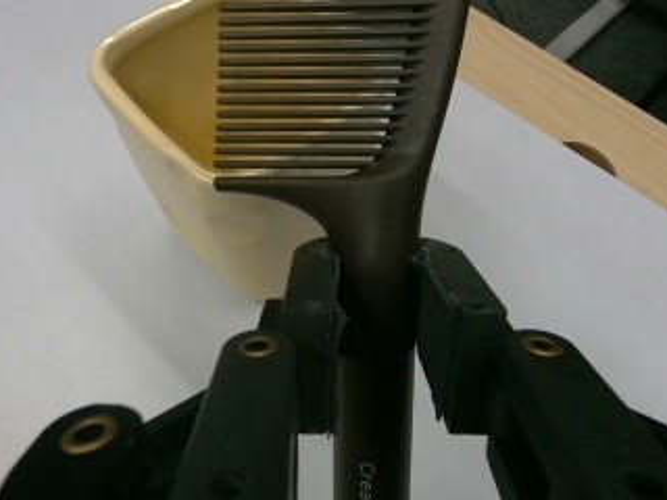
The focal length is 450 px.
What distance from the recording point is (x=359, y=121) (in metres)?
0.10

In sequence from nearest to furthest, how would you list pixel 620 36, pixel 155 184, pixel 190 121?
1. pixel 155 184
2. pixel 190 121
3. pixel 620 36

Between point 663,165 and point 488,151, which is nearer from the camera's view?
point 488,151

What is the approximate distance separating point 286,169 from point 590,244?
0.22 m

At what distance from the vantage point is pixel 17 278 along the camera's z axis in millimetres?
228

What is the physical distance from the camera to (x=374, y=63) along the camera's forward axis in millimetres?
94

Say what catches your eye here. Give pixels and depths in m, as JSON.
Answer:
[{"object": "comb", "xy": [355, 94], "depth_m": 0.095}]

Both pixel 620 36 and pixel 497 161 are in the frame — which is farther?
pixel 620 36

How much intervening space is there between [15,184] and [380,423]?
25.3 centimetres

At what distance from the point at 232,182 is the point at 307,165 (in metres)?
0.02

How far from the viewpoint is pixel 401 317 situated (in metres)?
0.10

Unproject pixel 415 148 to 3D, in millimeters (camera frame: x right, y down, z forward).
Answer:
(17, -21, 93)

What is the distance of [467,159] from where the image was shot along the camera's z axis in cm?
27.4

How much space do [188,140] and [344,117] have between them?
0.14 meters

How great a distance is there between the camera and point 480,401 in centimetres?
7.6

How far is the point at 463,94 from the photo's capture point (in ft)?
0.98

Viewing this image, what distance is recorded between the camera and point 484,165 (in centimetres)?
27.2

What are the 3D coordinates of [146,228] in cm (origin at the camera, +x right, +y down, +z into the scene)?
(-10.0, -1.2, 24.4)
